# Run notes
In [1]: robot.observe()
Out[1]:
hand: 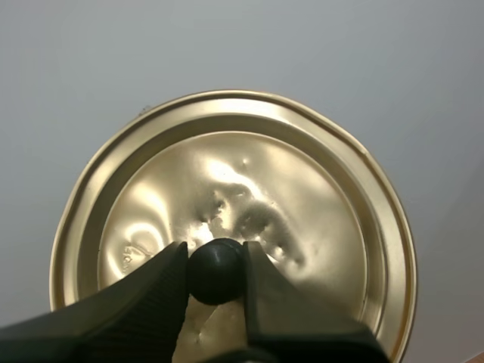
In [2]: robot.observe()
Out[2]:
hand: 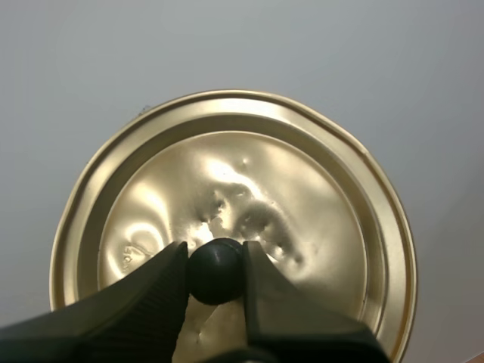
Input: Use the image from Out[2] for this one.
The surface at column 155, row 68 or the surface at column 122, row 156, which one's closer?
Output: The surface at column 122, row 156.
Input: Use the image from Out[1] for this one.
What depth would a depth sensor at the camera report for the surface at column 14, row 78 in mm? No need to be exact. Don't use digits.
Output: Three hundred fifty-eight millimetres.
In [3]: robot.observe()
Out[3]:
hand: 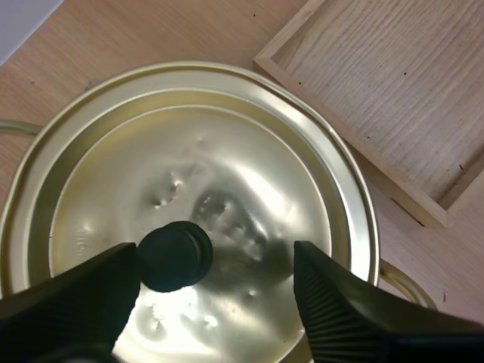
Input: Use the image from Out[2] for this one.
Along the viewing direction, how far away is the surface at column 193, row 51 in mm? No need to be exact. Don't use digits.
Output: Three hundred sixty-four millimetres.
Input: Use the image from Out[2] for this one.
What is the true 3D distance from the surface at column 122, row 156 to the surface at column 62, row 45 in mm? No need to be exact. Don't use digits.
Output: Three hundred twelve millimetres.
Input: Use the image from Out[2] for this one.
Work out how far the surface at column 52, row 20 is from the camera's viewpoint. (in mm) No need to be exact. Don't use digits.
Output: Three hundred fifty-nine millimetres.
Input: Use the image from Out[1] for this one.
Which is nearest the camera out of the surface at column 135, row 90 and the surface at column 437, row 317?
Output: The surface at column 135, row 90.
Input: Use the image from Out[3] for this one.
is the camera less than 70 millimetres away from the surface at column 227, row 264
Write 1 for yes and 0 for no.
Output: 0
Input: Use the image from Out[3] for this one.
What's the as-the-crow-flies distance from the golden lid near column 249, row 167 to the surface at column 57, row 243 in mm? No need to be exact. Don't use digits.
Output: Ninety-nine millimetres.
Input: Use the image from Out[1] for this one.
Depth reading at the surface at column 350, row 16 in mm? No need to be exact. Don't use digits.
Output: Three hundred fifty-six millimetres.
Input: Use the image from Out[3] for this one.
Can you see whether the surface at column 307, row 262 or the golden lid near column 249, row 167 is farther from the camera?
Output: The golden lid near column 249, row 167.
